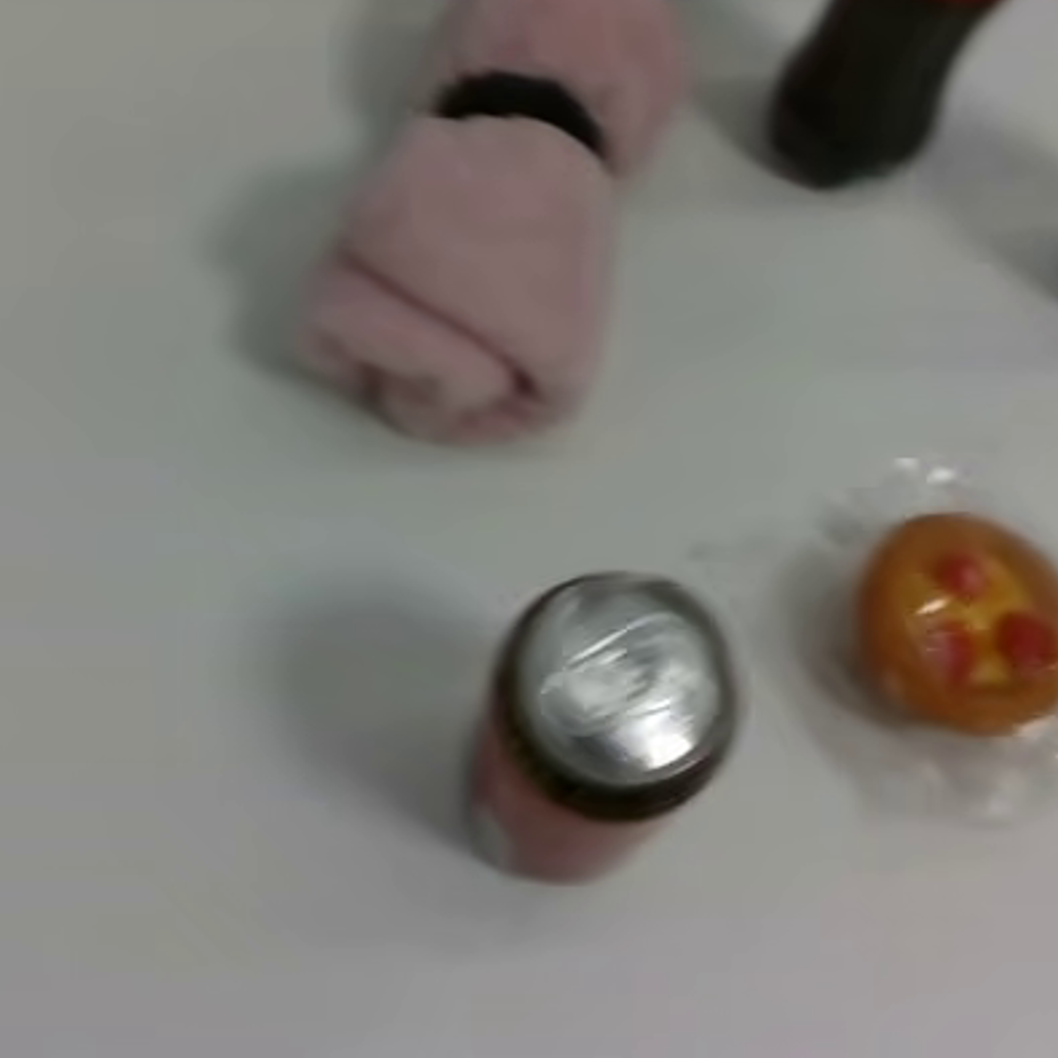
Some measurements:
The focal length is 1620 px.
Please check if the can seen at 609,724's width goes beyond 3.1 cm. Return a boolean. true
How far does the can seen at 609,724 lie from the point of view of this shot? 38.9 cm
